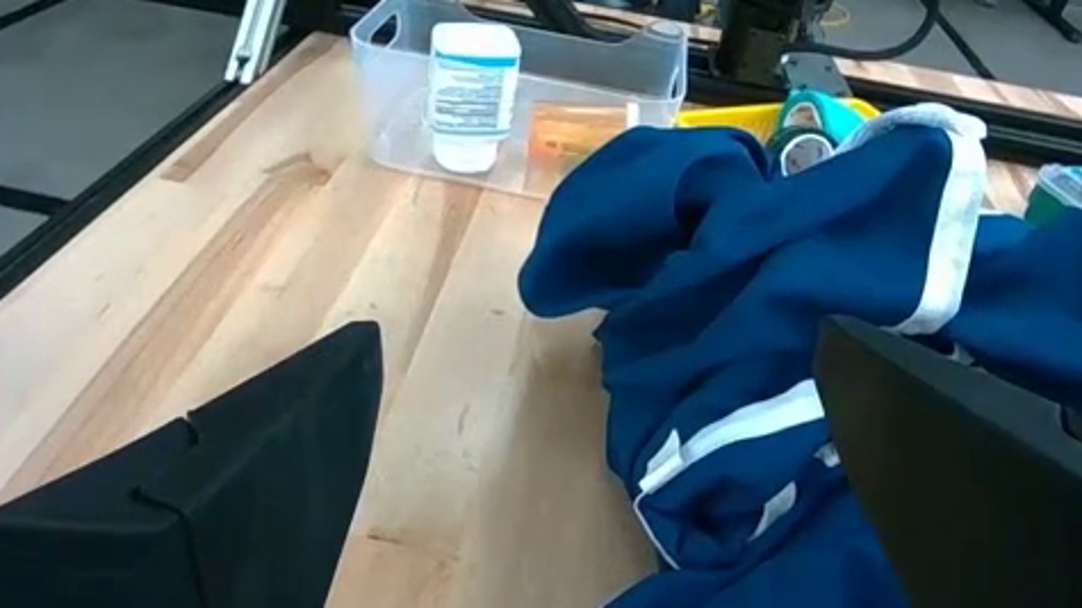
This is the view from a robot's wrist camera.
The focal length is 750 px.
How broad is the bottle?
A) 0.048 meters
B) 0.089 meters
A)
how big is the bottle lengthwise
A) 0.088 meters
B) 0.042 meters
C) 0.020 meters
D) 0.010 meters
A)
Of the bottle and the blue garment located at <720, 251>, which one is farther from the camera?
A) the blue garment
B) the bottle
B)
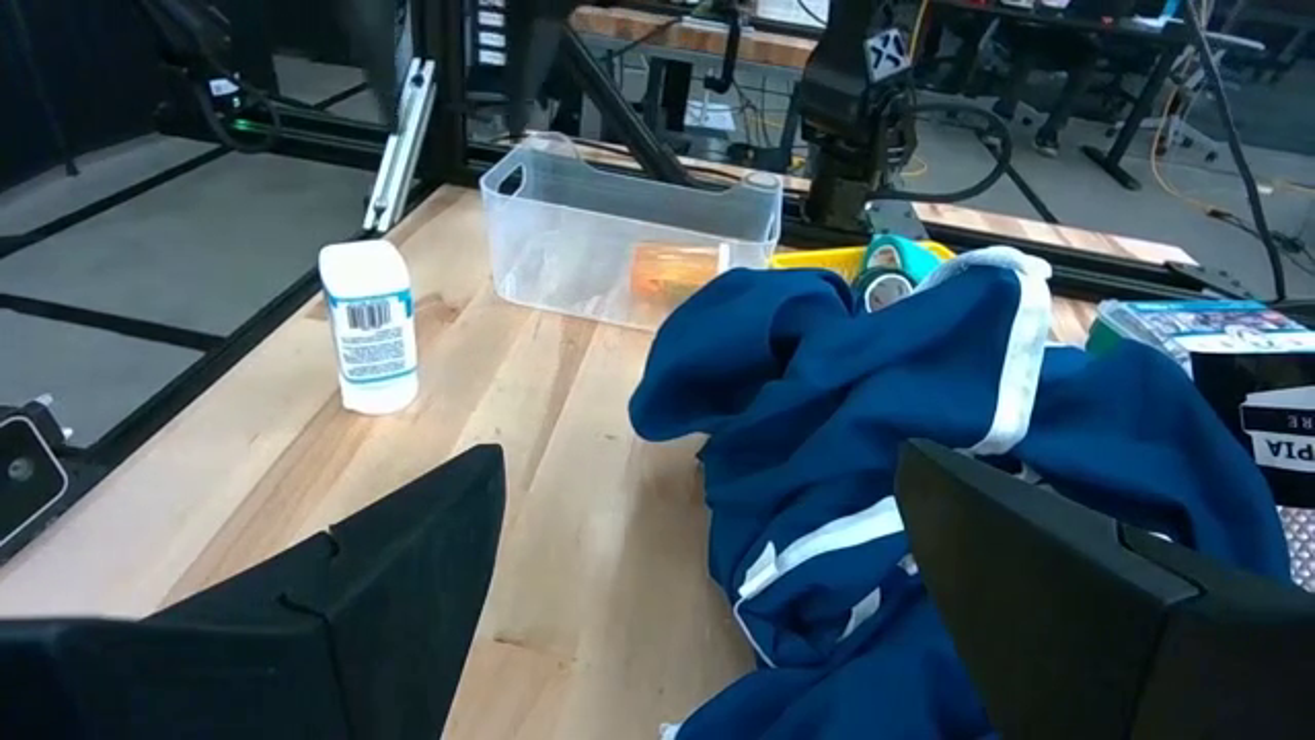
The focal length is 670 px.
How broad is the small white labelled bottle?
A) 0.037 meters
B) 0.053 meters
A)
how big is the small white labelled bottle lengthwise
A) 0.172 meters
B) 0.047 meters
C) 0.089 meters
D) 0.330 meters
C)
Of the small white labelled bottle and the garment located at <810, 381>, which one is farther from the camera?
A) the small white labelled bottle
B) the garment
A)
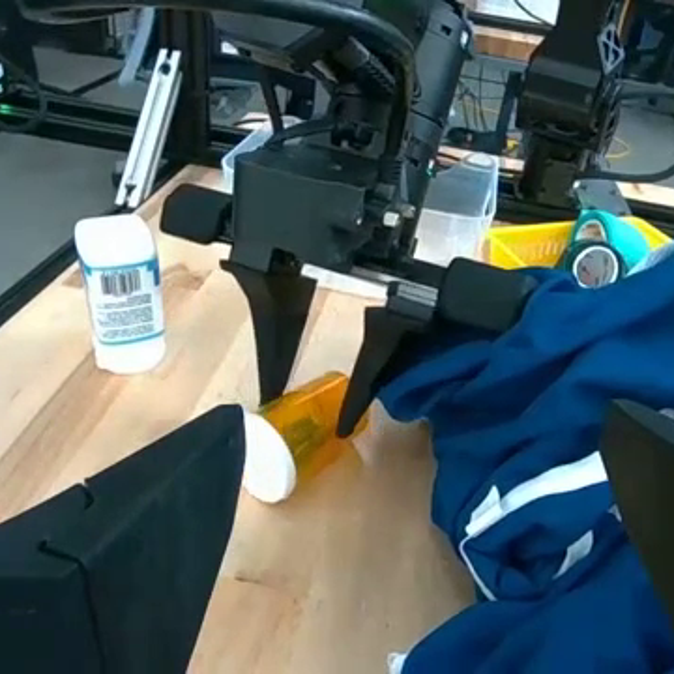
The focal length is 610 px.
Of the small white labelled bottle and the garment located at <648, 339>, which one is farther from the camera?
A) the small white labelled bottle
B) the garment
A)
